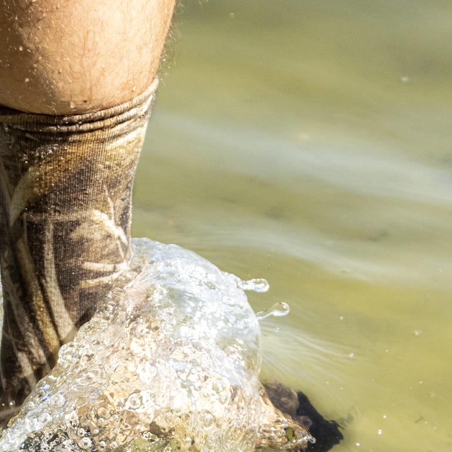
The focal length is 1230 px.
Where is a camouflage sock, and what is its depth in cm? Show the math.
Location: (57, 230)
Endpoints: (6, 421), (88, 113)
Span in the image = √((88 - 6)² + (421 - 113)²) = 319 px
Real span ≈ 21.2 cm
Depth = focal length · real span / span in the image = 1230 · 21.2 / 319 = 81.7 cm
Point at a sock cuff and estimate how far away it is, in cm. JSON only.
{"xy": [75, 121], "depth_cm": 76.8}
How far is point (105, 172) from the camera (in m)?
0.802
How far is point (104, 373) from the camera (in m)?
0.865
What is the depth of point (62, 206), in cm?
80.7
